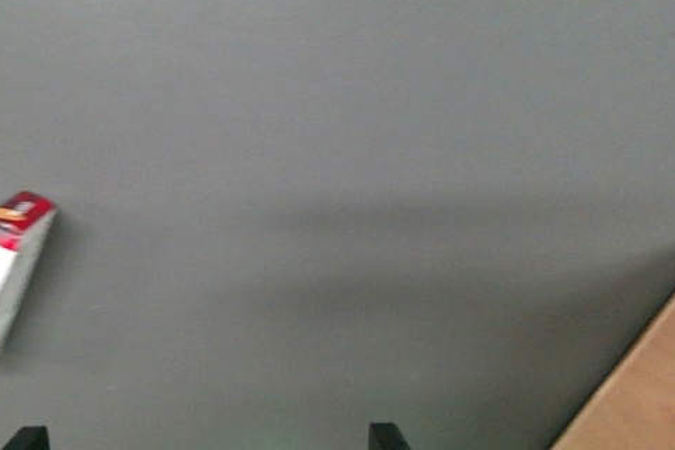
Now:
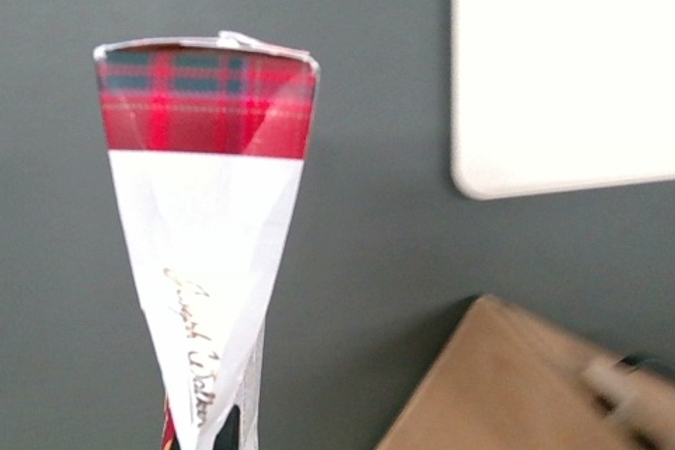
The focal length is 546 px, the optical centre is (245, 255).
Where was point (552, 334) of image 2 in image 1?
out of view
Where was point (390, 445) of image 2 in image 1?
[624, 380]
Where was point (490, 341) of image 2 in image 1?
out of view
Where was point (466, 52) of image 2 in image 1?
out of view
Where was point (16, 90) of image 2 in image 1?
[288, 20]
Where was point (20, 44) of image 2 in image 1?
out of view
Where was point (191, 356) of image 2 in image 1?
out of view
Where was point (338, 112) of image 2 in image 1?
[611, 39]
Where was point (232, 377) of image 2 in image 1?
moved
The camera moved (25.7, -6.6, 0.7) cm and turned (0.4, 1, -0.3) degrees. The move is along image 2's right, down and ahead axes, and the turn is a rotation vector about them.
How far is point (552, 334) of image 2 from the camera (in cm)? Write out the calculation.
In image 1: out of view, so can't triangulate
Depth by eye ≈ 54.3 cm
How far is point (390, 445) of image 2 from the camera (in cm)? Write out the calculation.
In image 1: (624, 380)
Lens distortion: small
Corrected for the turn = (624, 380) rotated by (-0.4, -1, 0.3) degrees = (610, 384)
Parallax in x = 610 - 390 = 220 px
Pixels from centre = 610 - 245 = 365 px
Depth = (focal length × move right - pixels from centre × move ahead) / parallax = (546 × 25.7 - 365 × 0.7) / 220 = (14032.2 - 255.5) / 220 = 13776.7 / 220 = 62.6 cm
